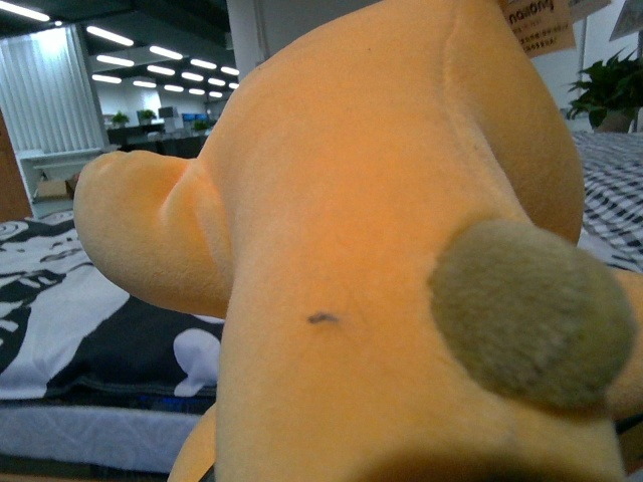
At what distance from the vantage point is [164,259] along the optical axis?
0.11 meters

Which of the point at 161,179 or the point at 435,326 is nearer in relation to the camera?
the point at 435,326

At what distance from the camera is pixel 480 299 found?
0.06 metres

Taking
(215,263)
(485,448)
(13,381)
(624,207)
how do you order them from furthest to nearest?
(624,207) → (13,381) → (215,263) → (485,448)

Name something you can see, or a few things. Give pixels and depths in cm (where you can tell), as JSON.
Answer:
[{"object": "stubby limb", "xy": [131, 221], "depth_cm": 11.0}, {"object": "yellow-orange plush toy", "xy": [383, 201]}]

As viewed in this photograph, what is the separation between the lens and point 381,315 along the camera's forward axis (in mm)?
67

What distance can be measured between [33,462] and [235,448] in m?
0.41

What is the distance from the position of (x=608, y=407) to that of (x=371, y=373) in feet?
0.13

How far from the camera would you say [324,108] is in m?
0.08

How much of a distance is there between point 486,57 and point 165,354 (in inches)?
12.25

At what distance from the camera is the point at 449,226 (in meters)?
0.07

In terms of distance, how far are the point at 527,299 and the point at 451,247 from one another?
0.051ft

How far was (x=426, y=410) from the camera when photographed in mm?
60

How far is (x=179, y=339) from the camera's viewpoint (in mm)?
328

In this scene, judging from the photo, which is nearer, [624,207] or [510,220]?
[510,220]

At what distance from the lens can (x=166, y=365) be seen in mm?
320

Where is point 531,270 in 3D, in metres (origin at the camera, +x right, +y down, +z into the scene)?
(0.033, 0.004, 0.062)

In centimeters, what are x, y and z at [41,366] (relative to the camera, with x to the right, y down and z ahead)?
(-23.9, 10.3, 33.7)
